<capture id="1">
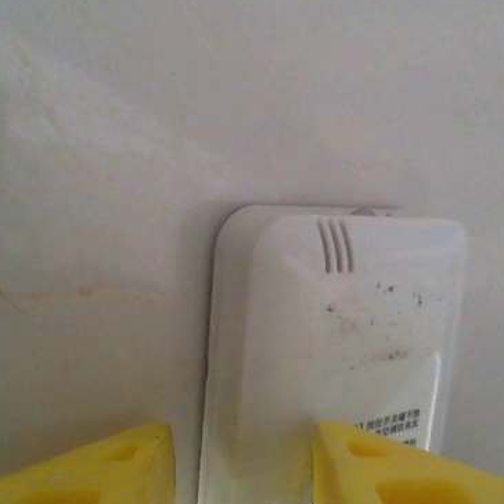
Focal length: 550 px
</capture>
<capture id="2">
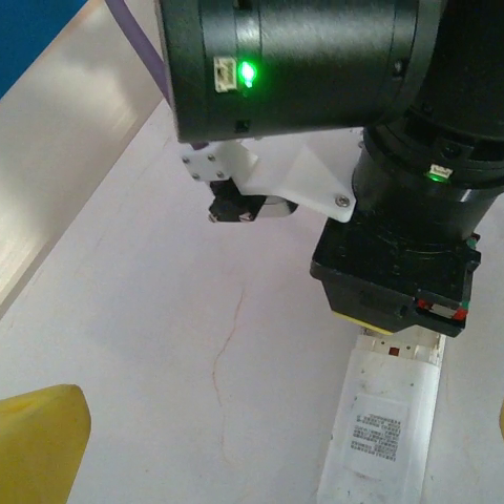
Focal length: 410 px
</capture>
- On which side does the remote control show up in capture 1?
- right
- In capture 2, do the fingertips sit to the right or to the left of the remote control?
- left
